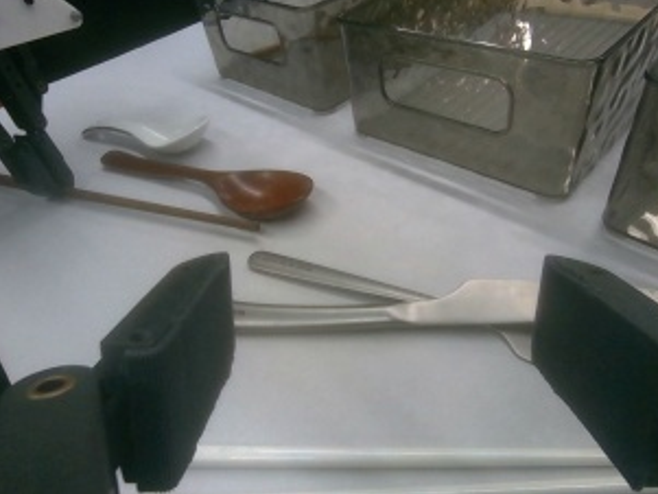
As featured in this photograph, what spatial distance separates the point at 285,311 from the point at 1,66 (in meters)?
0.221

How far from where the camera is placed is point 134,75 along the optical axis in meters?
0.474

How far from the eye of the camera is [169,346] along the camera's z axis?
6.8 cm

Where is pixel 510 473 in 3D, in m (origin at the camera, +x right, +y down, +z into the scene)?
(0.062, 0.078, 0.159)

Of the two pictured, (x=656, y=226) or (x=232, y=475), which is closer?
(x=232, y=475)

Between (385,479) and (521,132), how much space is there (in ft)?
0.579

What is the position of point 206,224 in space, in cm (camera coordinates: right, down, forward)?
(-7.3, -1.4, 28.5)

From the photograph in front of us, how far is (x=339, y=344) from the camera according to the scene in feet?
0.681

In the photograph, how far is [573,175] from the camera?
24.4cm

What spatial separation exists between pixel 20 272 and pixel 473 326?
0.254m

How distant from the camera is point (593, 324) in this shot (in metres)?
0.082

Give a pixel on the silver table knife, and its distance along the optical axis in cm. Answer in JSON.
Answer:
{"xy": [468, 300], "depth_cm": 20.2}

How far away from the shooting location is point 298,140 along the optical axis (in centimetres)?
33.8

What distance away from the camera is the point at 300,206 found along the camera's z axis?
0.284 metres

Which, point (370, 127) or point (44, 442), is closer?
point (44, 442)

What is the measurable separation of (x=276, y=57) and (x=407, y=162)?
0.458 feet

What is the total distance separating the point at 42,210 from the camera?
321 mm

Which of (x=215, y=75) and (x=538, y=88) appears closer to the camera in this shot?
(x=538, y=88)
